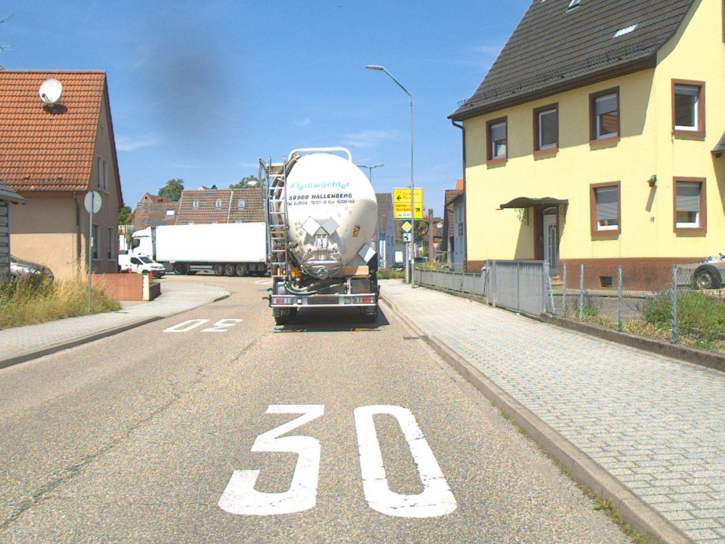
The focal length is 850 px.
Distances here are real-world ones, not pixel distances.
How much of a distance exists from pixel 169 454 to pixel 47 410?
8.51ft

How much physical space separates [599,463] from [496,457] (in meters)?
0.89

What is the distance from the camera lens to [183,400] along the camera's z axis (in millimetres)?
9217

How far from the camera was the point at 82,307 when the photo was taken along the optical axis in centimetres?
2280

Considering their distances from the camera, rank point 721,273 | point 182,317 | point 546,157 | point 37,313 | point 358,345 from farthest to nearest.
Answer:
point 546,157 > point 182,317 > point 37,313 > point 721,273 > point 358,345

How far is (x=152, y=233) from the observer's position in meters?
72.1

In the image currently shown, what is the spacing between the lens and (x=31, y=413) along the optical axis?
27.7 feet

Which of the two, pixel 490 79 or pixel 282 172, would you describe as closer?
pixel 282 172

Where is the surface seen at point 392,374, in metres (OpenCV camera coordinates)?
(0.40, 1.31, 11.38)

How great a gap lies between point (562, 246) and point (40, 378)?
70.0 feet

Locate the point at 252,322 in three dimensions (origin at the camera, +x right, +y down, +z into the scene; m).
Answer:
(-2.83, 1.23, 21.73)

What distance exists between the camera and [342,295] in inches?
701

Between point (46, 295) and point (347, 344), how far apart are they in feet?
35.2

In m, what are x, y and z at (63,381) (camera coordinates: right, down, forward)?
(-3.83, 1.34, 10.75)

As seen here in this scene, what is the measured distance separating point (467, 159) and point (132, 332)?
1883cm

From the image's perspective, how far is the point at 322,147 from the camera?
1852 cm

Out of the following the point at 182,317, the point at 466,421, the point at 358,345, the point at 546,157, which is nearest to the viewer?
the point at 466,421

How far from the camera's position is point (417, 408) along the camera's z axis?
8.84m

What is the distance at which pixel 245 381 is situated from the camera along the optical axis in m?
10.8

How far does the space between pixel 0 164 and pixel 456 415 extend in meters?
28.2

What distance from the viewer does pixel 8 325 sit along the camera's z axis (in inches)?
716

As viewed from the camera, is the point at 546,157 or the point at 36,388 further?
the point at 546,157

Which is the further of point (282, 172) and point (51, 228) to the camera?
point (51, 228)
